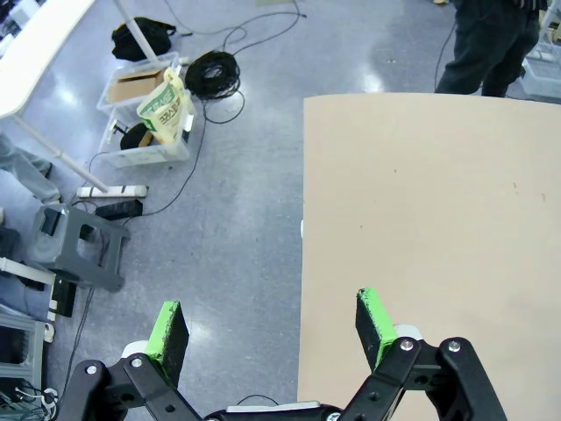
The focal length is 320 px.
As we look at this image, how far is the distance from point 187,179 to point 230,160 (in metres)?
0.265

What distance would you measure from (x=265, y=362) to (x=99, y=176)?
1.595 metres

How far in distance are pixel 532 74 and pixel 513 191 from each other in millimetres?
1498

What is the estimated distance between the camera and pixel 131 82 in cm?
178.8

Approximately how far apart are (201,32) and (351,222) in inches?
94.60

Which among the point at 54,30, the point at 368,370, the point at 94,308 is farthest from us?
the point at 94,308

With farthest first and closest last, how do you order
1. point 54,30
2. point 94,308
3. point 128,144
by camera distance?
1. point 128,144
2. point 94,308
3. point 54,30

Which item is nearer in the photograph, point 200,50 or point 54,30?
point 54,30

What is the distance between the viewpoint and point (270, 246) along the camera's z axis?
57.44 inches

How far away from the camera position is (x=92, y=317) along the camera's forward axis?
5.096ft

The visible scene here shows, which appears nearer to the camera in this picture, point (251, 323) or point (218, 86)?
point (251, 323)

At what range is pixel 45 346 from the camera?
1.551 metres

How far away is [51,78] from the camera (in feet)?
8.114

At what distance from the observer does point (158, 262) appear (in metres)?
1.566

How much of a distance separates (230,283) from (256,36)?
1684mm

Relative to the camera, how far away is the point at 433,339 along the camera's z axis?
0.339 meters

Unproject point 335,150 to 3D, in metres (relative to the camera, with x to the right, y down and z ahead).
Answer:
(0.071, -0.111, 0.453)

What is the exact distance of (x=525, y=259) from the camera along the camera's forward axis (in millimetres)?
347

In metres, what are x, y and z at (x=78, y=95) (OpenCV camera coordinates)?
(-1.860, -1.166, 2.232)

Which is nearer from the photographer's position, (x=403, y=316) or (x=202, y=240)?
(x=403, y=316)

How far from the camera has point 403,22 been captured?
1777 mm

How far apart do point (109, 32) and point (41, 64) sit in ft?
6.881

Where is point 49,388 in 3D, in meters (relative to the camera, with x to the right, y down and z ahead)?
(-1.534, 1.049, 1.437)
